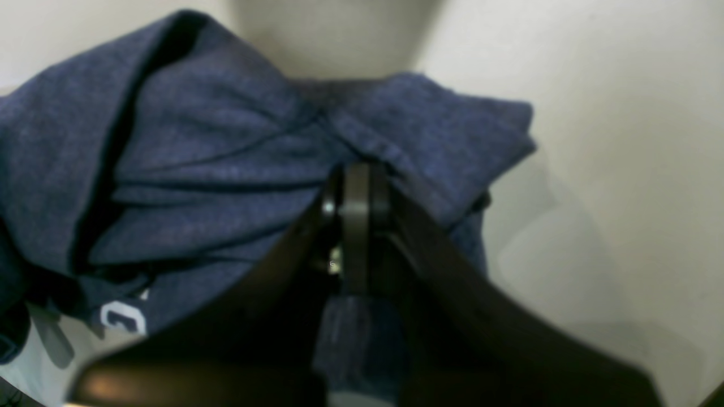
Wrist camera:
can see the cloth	yes
